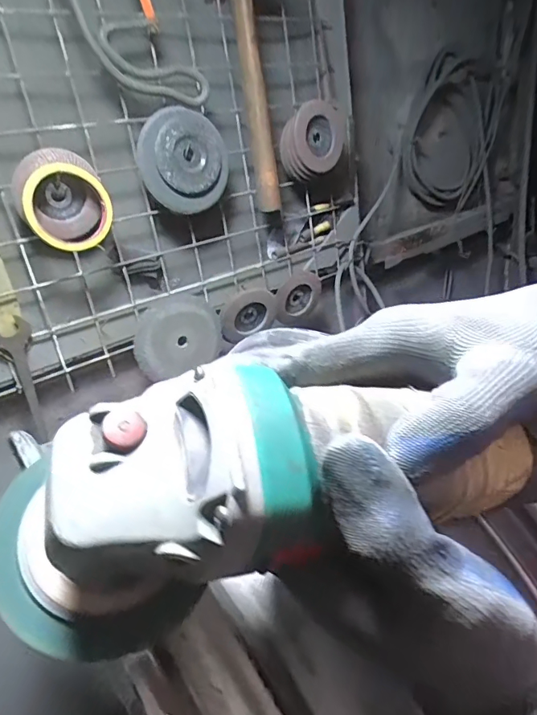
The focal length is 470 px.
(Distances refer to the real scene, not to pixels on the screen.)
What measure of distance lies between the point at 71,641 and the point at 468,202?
114.2 cm

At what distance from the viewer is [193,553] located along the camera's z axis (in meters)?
0.16

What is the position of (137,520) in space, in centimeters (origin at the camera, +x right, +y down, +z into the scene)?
(-4.4, 5.4, 15.8)

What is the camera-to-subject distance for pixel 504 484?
0.688ft

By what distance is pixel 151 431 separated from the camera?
17.4cm

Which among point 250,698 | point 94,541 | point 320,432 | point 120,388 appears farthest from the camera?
point 120,388

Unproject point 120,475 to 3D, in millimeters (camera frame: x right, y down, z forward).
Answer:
(-52, 41, 165)

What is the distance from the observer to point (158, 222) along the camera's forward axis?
63.3 cm

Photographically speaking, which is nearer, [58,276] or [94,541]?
[94,541]

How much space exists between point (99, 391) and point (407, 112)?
2.580 ft

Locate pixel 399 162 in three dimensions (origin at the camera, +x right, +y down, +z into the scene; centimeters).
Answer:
(26.5, -39.3, 95.4)

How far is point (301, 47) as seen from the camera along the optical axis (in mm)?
676

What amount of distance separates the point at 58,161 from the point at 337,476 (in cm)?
51.1

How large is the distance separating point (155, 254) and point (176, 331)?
10.8 cm

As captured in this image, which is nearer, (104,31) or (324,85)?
(104,31)

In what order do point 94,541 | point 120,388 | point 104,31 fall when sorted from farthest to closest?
point 120,388
point 104,31
point 94,541

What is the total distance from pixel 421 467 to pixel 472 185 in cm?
106.9

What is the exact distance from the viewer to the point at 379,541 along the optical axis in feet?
0.52

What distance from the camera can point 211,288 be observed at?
692mm

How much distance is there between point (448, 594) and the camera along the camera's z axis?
0.528 feet

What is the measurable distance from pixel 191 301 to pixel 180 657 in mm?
509

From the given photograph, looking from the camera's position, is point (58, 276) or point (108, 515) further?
point (58, 276)

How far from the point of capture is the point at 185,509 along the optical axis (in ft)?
0.52
